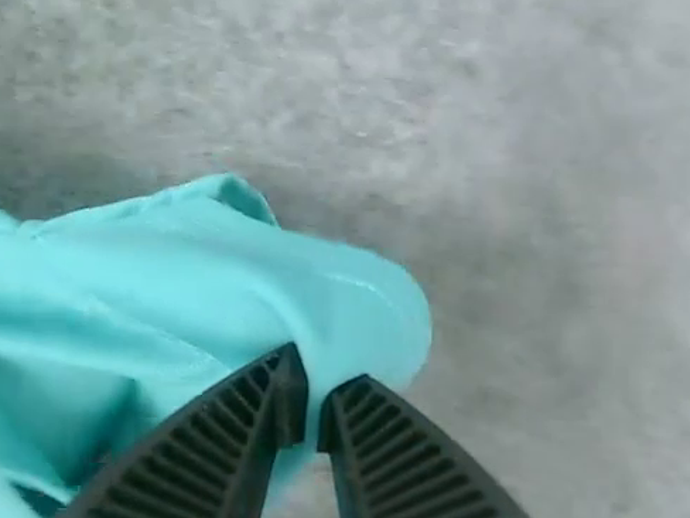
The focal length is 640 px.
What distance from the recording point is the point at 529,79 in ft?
0.82

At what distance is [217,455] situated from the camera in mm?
97

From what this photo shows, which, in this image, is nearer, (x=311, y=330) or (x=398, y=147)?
(x=311, y=330)

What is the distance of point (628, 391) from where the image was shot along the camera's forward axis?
0.26 meters

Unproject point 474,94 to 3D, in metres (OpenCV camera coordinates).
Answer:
(0.050, -0.064, 0.245)

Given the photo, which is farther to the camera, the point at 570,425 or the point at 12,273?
the point at 570,425

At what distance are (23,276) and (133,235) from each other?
0.094 ft

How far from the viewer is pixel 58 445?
16.3 cm

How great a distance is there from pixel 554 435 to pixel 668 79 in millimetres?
154

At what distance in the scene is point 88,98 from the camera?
0.21 meters

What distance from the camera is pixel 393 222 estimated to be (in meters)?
0.24

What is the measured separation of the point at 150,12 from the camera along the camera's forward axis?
0.22 m

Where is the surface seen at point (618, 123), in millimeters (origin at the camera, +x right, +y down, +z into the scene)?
(112, -55, 260)

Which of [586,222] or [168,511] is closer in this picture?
[168,511]

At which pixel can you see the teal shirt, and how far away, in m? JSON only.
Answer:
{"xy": [167, 288], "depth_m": 0.146}

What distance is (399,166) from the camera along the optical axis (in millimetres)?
237

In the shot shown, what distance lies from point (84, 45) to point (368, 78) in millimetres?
98
